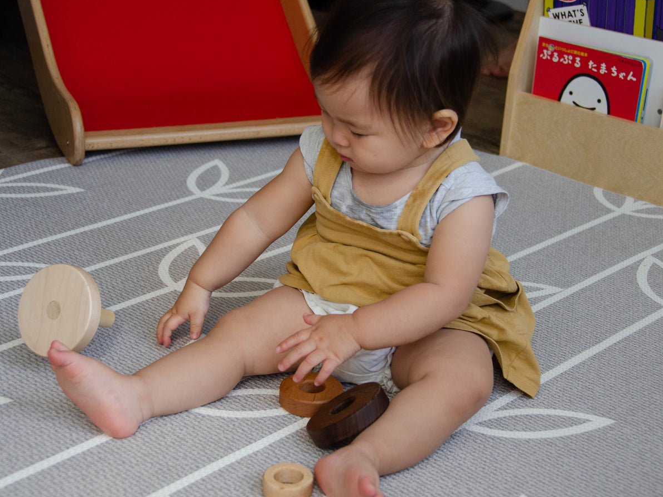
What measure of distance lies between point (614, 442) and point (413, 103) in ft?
1.18

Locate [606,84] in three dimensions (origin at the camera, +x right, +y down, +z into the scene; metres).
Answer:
(0.44, -0.27, 1.21)

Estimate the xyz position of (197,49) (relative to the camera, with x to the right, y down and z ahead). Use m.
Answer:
(-0.25, -0.38, 1.44)

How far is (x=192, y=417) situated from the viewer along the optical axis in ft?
2.29

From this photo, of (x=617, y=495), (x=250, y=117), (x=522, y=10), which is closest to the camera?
(x=617, y=495)

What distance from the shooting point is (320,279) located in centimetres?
76

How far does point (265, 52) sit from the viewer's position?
148cm

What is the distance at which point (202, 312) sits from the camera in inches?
31.2

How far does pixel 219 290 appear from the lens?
0.92 meters

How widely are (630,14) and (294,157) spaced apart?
0.69m

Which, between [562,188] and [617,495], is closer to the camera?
[617,495]

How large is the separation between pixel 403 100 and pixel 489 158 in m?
0.74

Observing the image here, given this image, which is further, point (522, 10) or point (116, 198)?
point (522, 10)

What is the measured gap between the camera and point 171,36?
4.72 feet

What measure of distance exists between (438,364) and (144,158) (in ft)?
2.59

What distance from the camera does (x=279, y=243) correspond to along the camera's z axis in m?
1.03

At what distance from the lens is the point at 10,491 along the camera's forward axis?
607 millimetres

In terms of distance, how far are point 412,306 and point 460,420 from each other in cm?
11

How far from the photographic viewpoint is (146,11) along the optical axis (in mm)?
1437

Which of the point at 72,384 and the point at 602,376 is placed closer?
the point at 72,384

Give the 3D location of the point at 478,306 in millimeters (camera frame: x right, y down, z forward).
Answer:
(149, 59, 763)

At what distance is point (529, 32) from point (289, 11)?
0.46m

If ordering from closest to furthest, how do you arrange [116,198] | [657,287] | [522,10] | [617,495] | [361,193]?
[617,495] < [361,193] < [657,287] < [116,198] < [522,10]
